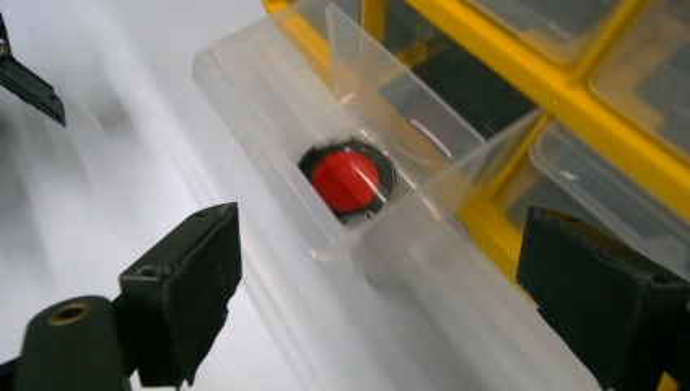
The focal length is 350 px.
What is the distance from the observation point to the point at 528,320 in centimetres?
20.3

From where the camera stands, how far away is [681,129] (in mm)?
106

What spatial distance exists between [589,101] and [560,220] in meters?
0.064

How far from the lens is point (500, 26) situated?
0.142 meters

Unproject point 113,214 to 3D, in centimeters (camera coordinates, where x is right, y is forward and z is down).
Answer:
(-15.7, 24.0, 1.2)

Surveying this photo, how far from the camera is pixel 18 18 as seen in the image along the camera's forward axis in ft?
1.084

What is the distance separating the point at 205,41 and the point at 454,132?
10.00 inches

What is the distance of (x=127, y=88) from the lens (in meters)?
0.291

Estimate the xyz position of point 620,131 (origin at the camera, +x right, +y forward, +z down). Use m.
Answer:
(0.093, 0.117, -0.022)

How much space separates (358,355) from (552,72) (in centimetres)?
16.5

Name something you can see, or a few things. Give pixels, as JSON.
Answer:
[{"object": "drawer", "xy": [269, 139]}]

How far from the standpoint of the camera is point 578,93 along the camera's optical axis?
4.90 inches

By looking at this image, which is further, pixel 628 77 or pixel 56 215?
pixel 56 215

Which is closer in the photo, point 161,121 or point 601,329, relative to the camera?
point 601,329

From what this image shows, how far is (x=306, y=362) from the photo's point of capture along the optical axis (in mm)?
195

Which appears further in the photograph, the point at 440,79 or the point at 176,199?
the point at 440,79

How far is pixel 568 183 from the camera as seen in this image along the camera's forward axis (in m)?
0.137

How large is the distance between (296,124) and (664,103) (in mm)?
212
